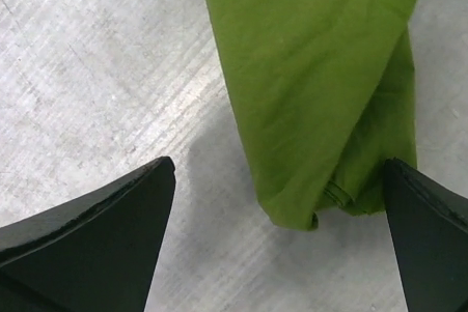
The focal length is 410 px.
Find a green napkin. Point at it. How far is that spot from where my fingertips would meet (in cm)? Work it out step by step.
Where the fingertips would meet: at (279, 166), depth ≈ 14.9 cm
Green napkin: at (310, 6), depth ≈ 12.9 cm
Forward = object depth - fingertip depth = 12.9 - 14.9 = -2.0 cm
Right of the fingertips ≈ 1.0 cm
Down from the fingertips ≈ -5.3 cm
Distance = sqrt(forward^2 + right^2 + down^2) = sqrt((-2.0)^2 + 1.0^2 + (-5.3)^2) = 5.8 cm
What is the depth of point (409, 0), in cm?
13.0
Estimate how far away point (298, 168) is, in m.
0.141
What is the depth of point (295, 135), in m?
0.138
